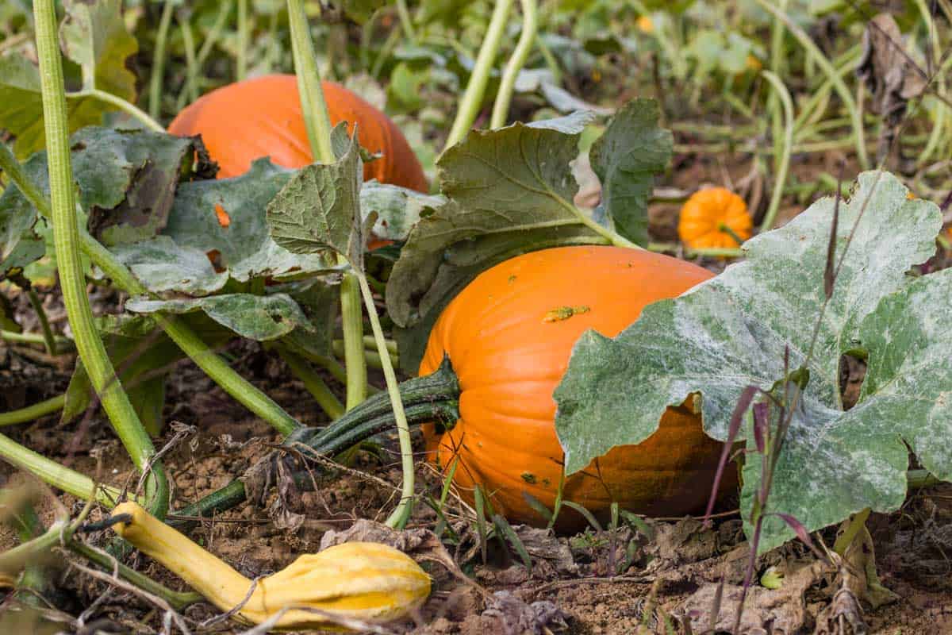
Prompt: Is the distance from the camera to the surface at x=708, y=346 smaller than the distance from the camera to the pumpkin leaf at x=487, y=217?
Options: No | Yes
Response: Yes

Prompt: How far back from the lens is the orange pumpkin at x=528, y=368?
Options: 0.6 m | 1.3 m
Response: 1.3 m

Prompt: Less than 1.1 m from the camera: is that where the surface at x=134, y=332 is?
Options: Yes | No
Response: No

